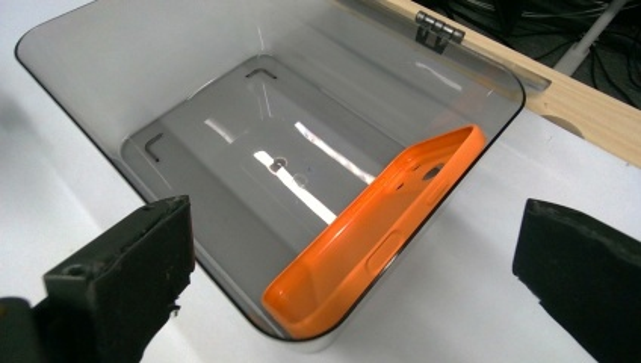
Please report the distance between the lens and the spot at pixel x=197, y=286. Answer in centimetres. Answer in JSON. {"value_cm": 21.0}
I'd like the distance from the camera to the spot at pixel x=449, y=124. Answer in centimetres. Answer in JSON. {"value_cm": 27.6}
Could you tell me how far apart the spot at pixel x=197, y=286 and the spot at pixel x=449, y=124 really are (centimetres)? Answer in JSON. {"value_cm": 23.0}
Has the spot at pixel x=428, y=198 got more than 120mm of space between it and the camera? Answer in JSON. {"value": true}
